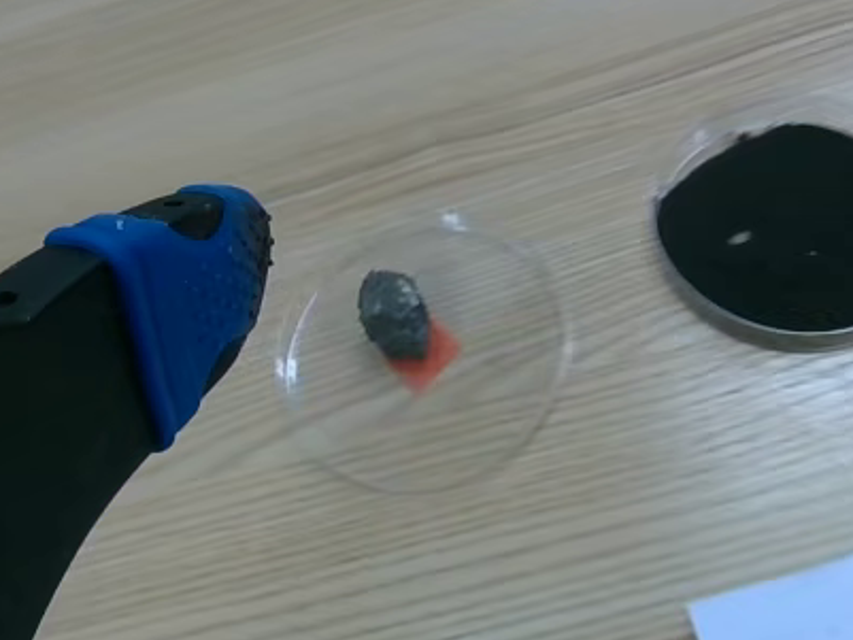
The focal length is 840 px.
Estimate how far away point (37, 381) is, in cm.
7.5
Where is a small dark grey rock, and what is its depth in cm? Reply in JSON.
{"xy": [392, 311], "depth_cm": 25.3}
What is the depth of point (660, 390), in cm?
24.6
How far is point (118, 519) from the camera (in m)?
0.25
